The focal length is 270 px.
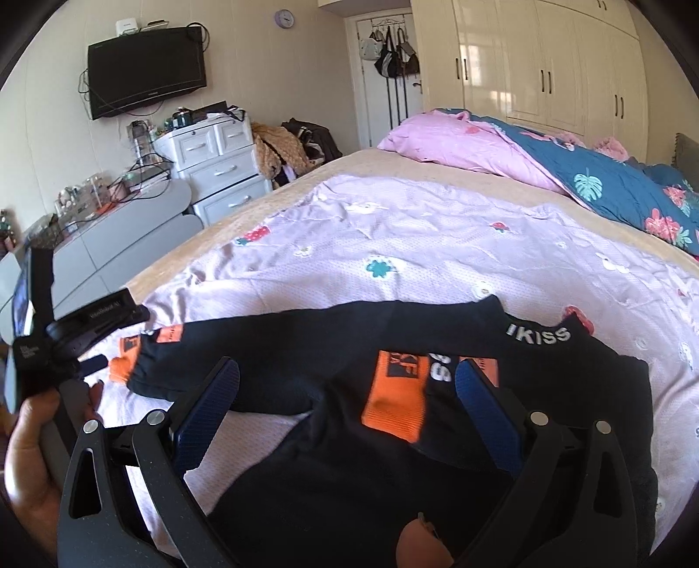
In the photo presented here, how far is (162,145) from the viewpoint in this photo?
1011 millimetres

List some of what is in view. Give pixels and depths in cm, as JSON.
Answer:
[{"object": "lilac quilt", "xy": [415, 244], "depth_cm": 44.3}, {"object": "small black sweatshirt", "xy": [393, 437], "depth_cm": 20.0}]

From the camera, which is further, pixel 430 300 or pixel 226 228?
pixel 226 228

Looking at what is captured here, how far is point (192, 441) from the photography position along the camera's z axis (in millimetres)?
66

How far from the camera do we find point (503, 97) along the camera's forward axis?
1.648 metres

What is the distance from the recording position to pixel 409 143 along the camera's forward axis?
41.25 inches

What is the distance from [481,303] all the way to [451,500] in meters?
0.228

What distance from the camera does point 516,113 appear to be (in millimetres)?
1686

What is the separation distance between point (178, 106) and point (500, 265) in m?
1.868

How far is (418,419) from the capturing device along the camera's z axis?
20.4 centimetres

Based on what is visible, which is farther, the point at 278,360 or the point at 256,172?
the point at 256,172

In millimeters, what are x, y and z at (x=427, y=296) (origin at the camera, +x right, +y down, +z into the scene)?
(106, 13, 348)

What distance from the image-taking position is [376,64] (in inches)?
92.99

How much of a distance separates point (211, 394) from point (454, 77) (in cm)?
276.1

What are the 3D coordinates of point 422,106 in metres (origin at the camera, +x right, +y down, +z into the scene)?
(0.874, -2.112, 2.541)

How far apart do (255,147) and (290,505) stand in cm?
173.4

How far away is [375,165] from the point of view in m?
1.021
